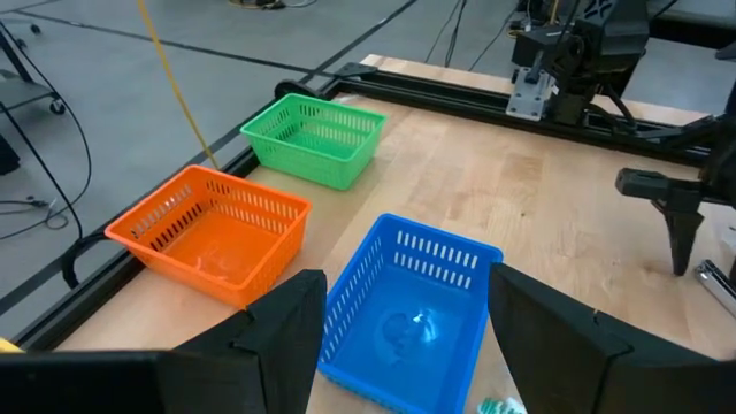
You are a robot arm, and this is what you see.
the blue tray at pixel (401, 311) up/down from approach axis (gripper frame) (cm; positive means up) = -14.1
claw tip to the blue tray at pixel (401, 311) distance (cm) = 23.3
